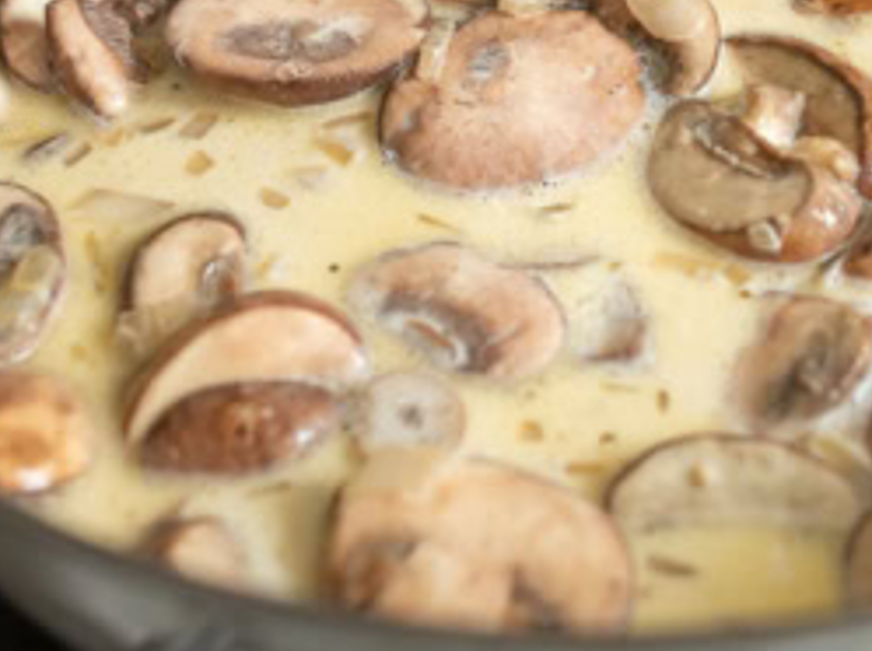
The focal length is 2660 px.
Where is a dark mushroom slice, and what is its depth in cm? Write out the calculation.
Pixel: (474, 551)
Edge pixels: (330, 526), (632, 575)
Size in pixels = √((632 − 330)² + (575 − 526)²) = 306 px
True size ≈ 4.5 cm
Distance from the camera = focal length × true size / size in pixels = 2660 × 4.5 / 306 = 39.1 cm
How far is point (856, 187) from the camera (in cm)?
45.6
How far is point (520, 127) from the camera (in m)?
0.461
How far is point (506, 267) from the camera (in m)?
0.446
